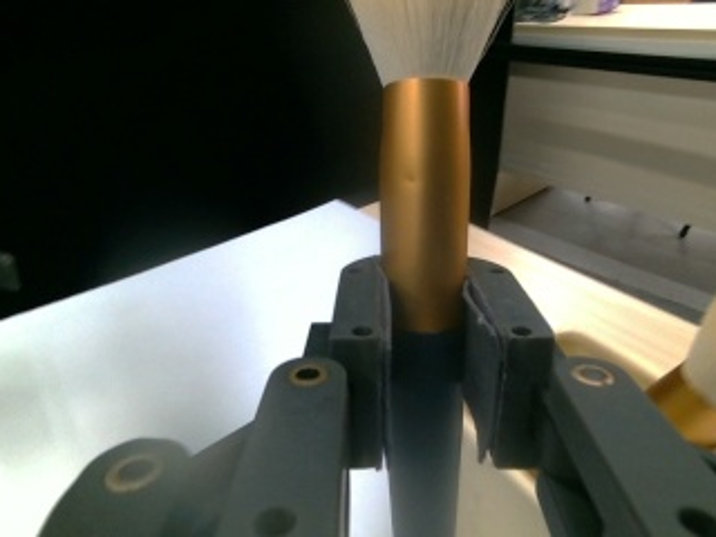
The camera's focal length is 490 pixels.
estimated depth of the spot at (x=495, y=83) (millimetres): 1188
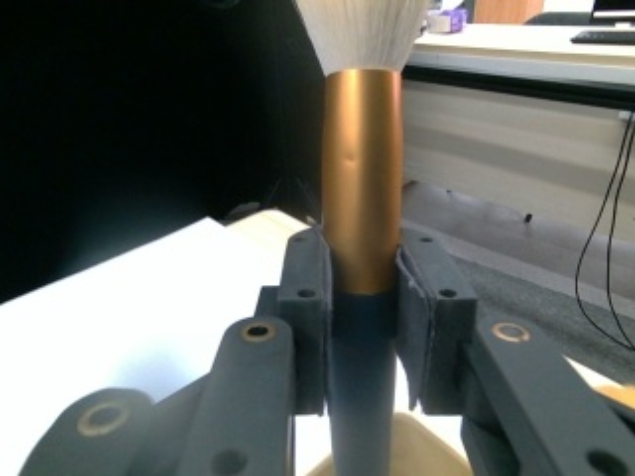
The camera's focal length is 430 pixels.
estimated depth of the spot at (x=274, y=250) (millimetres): 530
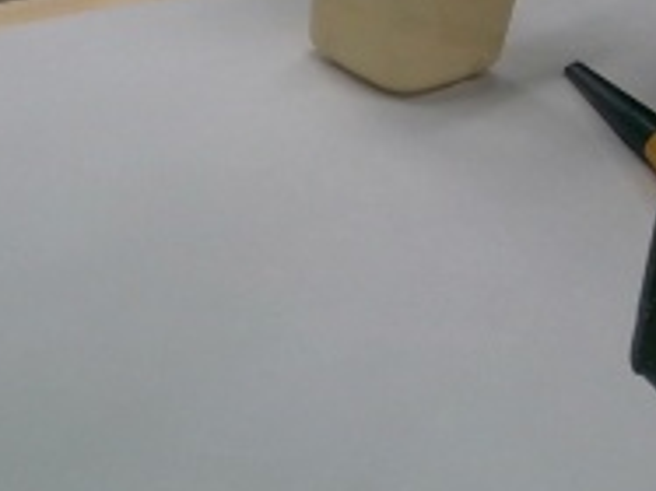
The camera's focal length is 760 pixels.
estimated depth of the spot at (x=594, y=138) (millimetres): 364
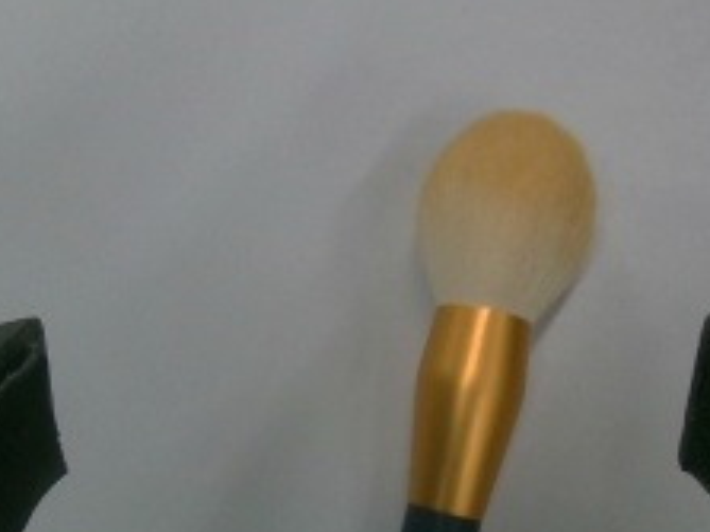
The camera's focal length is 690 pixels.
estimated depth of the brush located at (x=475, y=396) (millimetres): 150
